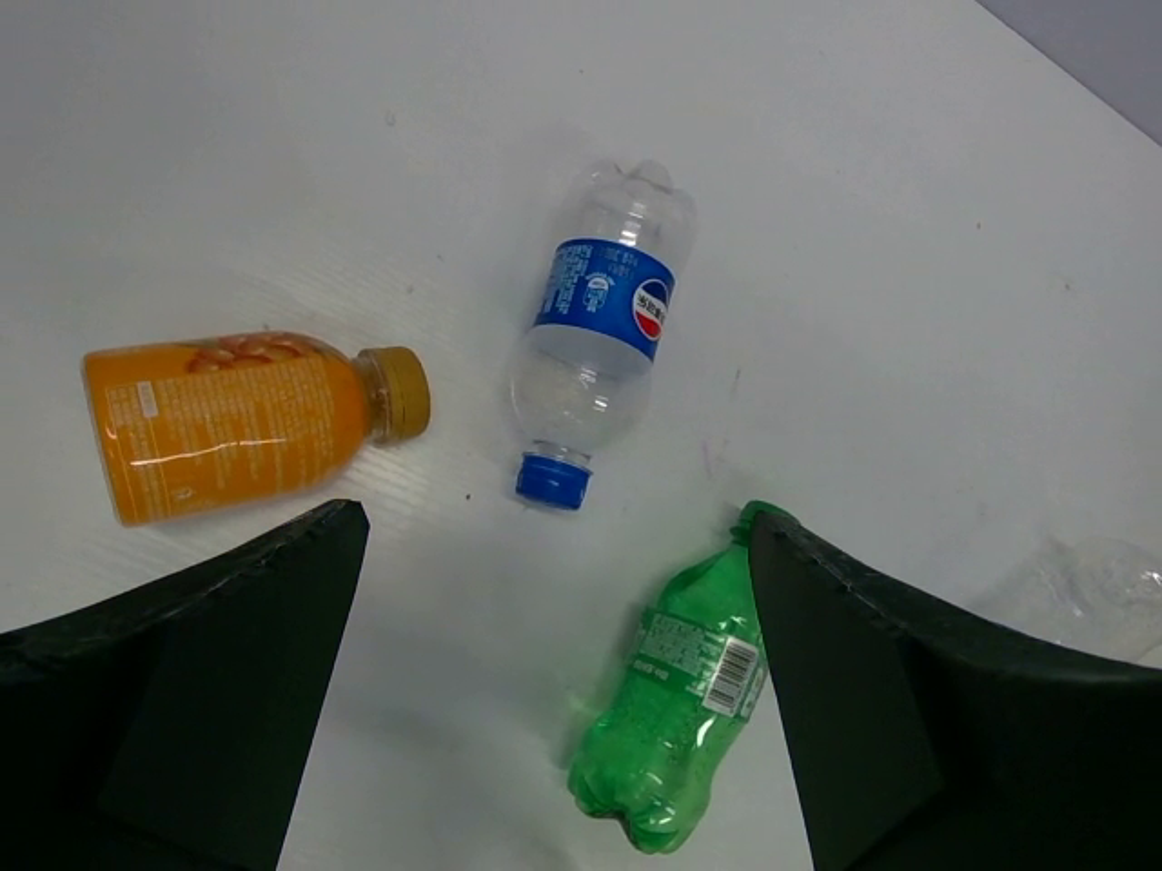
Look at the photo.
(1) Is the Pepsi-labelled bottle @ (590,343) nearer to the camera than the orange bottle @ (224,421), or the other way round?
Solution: The orange bottle
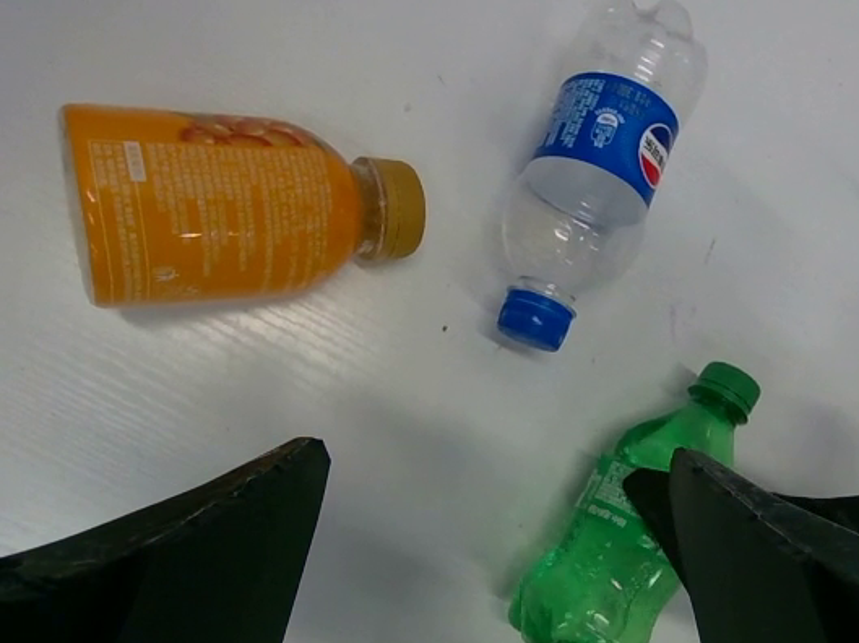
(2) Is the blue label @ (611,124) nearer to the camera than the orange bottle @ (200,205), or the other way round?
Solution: The orange bottle
